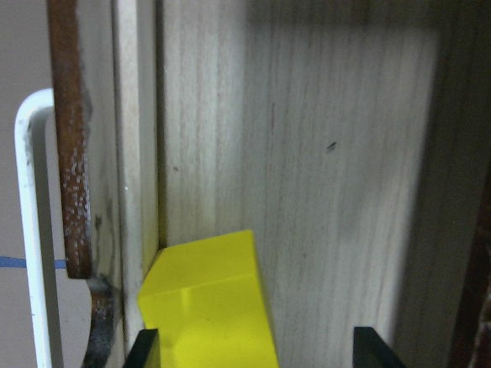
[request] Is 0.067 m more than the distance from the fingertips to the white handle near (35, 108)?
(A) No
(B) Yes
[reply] (A) No
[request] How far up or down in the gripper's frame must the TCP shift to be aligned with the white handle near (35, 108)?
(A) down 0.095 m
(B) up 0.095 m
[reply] (B) up 0.095 m
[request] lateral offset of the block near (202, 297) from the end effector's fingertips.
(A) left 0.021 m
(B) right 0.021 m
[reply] (A) left 0.021 m
